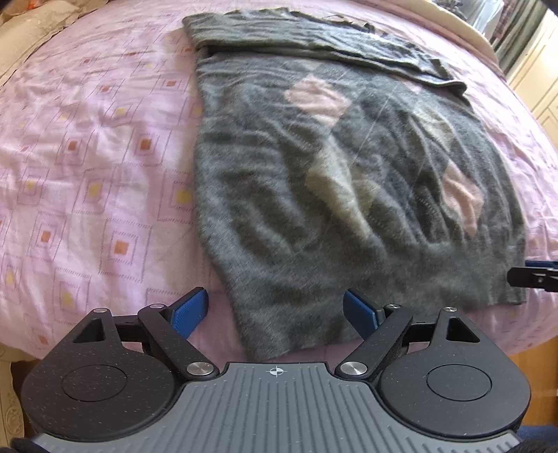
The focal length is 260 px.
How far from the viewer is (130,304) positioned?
134 mm

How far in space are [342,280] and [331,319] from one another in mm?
25

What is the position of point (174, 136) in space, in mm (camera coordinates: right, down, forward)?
(-79, -74, 183)

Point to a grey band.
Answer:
(314,38)

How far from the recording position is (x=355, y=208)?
0.561 ft

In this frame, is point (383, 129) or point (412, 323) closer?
point (412, 323)

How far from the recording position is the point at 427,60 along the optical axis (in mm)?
324

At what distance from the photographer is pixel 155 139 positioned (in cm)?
18.0

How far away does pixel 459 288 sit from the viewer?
0.534 feet

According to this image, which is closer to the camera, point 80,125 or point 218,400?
point 218,400

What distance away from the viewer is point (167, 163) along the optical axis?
0.173 m

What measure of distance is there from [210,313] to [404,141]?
214 mm

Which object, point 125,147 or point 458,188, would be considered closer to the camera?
point 125,147

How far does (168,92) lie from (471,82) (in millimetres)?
572

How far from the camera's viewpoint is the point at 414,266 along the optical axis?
0.164 m

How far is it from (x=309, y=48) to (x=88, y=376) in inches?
13.60

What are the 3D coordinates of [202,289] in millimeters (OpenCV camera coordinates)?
(-39, 30, 133)

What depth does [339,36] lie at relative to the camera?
29.0 centimetres
